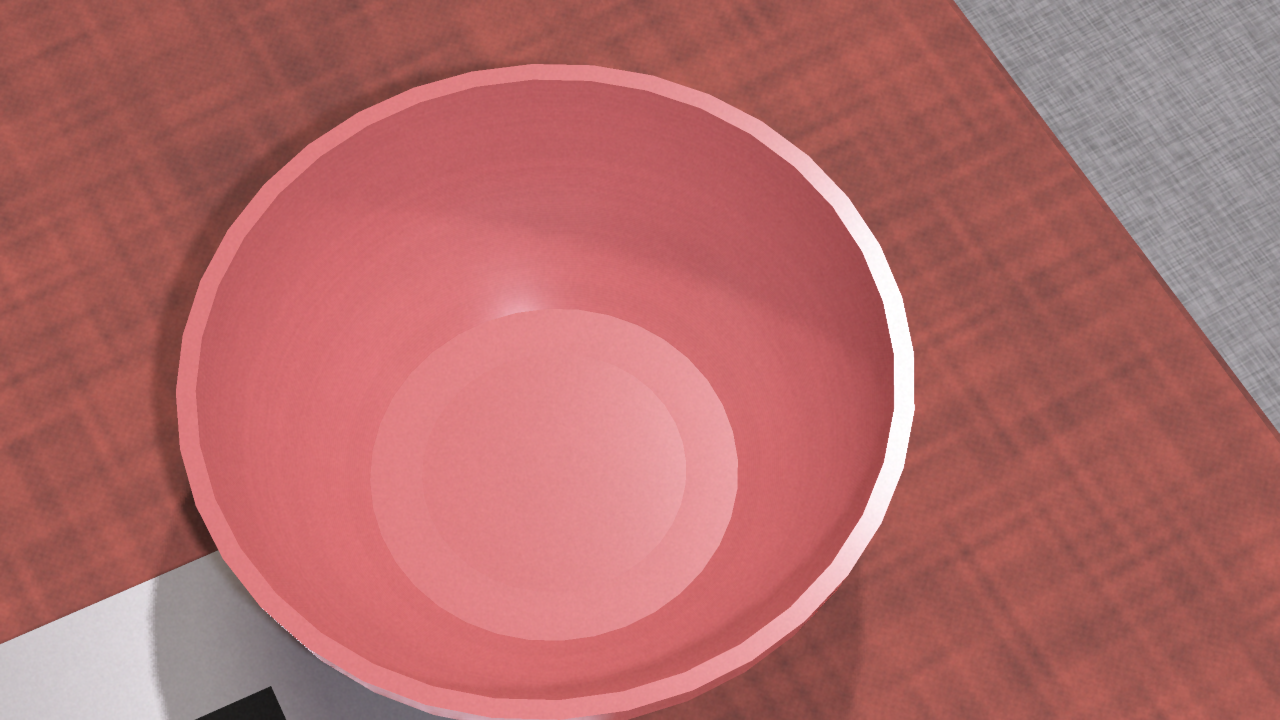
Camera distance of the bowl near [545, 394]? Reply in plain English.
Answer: It's about 47.9cm away.
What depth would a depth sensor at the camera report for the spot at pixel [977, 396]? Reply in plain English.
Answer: Depth: 48.5cm.
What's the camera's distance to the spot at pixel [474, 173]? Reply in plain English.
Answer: About 47.8cm.
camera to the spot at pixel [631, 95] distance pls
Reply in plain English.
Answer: That's 46.7cm.
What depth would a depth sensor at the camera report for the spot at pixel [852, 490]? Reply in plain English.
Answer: The camera is 44.8cm from the spot at pixel [852, 490].
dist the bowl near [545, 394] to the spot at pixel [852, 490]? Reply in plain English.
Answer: The distance is about 5.9cm.
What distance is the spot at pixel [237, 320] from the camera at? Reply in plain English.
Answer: Maybe 45.7cm.
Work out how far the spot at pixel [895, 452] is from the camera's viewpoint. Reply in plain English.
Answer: Somewhere near 43.5cm.
